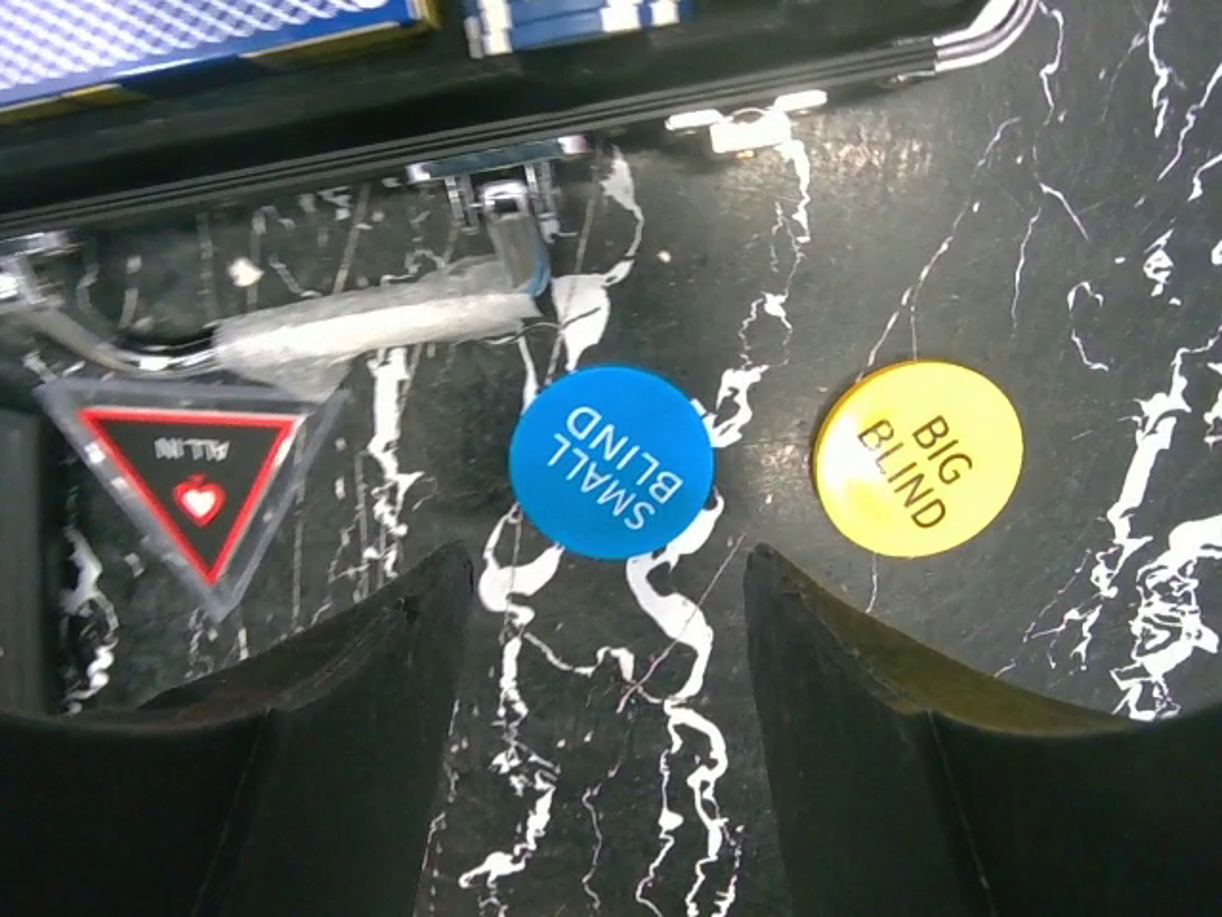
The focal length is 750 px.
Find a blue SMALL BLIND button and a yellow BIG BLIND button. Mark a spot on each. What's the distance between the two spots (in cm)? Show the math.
Blue SMALL BLIND button: pixel (611, 467), depth ≈ 18.5 cm
Yellow BIG BLIND button: pixel (917, 457), depth ≈ 18.2 cm
Difference across the image ≈ 7.5 cm
Depth difference = 18.5 − 18.2 = 0.3 cm
Straight-line distance = √(difference across the image² + depth difference²) = √(7.5² + 0.3²) = 7.5 cm
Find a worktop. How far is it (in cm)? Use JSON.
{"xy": [1070, 230], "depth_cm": 16.9}
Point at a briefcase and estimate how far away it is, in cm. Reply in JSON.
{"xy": [230, 134], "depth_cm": 12.8}
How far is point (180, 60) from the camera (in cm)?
13.1
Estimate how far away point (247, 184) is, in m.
0.136
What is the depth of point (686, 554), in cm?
19.8
